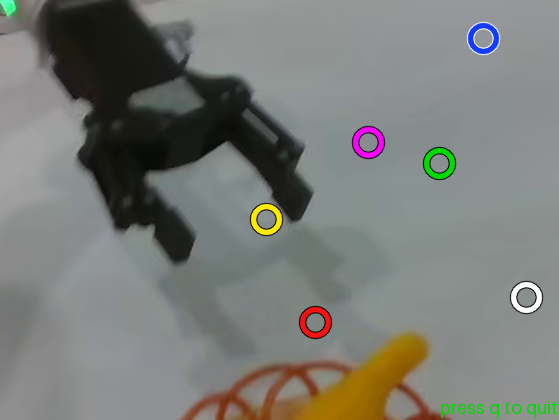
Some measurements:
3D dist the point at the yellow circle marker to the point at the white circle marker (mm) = 158
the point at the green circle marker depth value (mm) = 610
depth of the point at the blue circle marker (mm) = 740
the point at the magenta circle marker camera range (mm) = 640
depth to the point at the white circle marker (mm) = 504
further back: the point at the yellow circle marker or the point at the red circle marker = point at the yellow circle marker
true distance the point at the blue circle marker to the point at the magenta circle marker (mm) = 160
